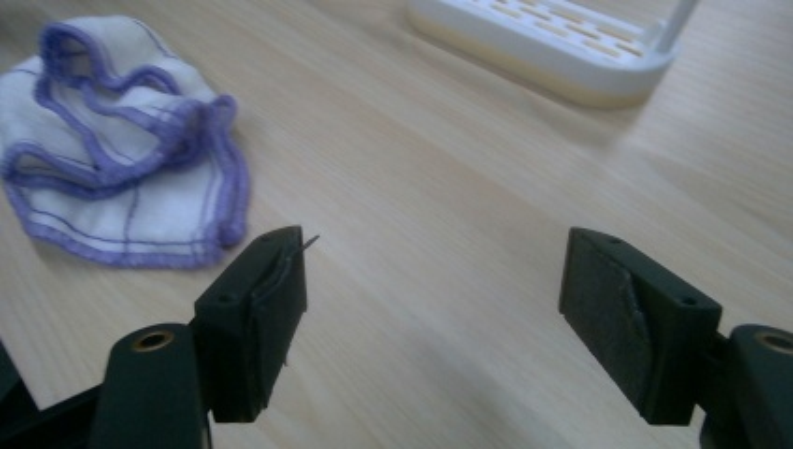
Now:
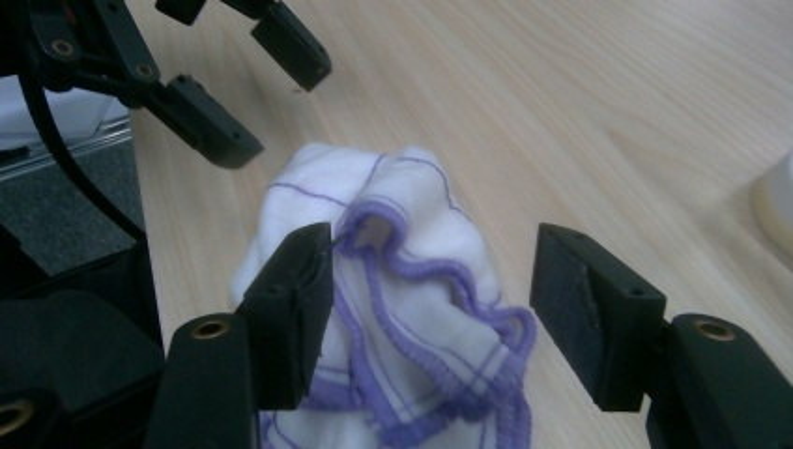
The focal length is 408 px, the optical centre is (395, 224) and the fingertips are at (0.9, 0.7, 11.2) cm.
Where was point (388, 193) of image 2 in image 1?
[75, 25]
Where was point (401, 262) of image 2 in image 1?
[110, 79]
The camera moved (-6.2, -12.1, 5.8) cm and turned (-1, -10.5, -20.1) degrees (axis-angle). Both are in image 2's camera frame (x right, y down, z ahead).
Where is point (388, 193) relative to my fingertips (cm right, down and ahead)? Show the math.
Same point in image 1: (75, 25)
Lens distortion: small
With the camera's turn undone = (75, 25) rotated by (1, 10.5, 20.1) degrees = (255, -41)
Shift in y = -41 − 193 = -234 px
Pixels from centre = -41 − 224 = -265 px
Depth = (focal length × move down − pixels from centre × move ahead) ÷ shift = (408 × (-12.1) − (-265) × 5.8) ÷ (-234) = (-4936.8 − (-1537)) ÷ (-234) = -3399.8 ÷ (-234) = 14.5 cm
Right of the camera = (x − centre x) × depth ÷ focal length = (388 − 395) × 14.5 ÷ 408 = -0.2 cm
Down from the camera = (y − centre y) × depth ÷ focal length = (193 − 224) × 14.5 ÷ 408 = -1.1 cm
From the fingertips = (right, down, depth) − fingertips = (-0.2, -1.1, 14.5) − (0.9, 0.7, 11.2) = (-1.1, -1.8, 3.3) cm
Between the fingers? no
